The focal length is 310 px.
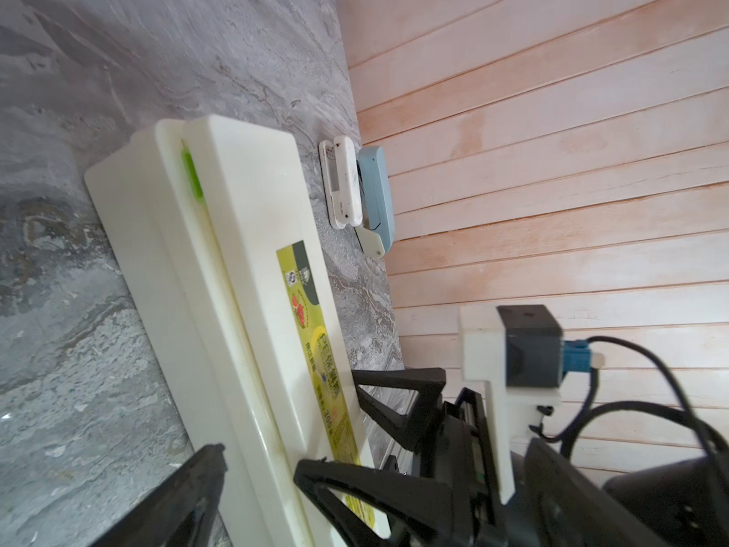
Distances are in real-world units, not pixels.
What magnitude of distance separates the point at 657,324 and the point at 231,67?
0.68 metres

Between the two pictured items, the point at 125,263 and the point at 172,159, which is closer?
the point at 172,159

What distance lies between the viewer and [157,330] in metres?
0.18

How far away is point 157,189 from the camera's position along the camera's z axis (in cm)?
14.4

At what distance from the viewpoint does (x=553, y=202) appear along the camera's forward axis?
50.6 cm

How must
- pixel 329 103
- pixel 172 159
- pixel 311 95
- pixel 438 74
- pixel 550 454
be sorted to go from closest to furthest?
pixel 550 454 → pixel 172 159 → pixel 311 95 → pixel 329 103 → pixel 438 74

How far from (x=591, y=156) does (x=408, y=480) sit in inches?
21.05

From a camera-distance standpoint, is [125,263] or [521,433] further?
[125,263]

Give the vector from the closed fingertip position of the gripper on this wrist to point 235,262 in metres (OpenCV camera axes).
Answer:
(-0.064, -0.057, 0.054)

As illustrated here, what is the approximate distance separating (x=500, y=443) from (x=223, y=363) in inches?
5.60

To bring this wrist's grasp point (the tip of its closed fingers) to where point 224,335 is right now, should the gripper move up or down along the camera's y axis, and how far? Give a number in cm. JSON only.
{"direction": "up", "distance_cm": 2.4}

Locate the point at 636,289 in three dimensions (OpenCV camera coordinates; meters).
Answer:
(0.446, 0.025, 0.488)

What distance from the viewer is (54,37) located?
0.558 ft

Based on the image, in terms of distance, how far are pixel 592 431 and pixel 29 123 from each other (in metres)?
0.82

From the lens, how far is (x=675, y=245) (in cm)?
45.7

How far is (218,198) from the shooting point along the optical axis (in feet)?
0.47

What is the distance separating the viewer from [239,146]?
0.492 feet

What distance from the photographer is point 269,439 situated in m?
0.17

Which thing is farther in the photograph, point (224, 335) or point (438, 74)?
point (438, 74)

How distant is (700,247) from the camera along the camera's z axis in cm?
44.6

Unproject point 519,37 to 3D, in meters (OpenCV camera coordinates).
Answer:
(0.237, -0.337, 0.468)

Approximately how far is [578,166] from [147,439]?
611mm

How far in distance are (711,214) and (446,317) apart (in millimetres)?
421

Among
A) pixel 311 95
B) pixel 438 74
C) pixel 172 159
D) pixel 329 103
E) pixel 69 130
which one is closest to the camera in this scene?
pixel 172 159

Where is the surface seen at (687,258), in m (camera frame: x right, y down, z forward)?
(0.494, -0.022, 0.455)

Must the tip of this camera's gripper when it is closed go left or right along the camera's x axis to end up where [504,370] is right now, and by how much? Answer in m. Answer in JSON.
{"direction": "right", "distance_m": 0.062}

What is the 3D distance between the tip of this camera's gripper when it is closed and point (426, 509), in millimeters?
69
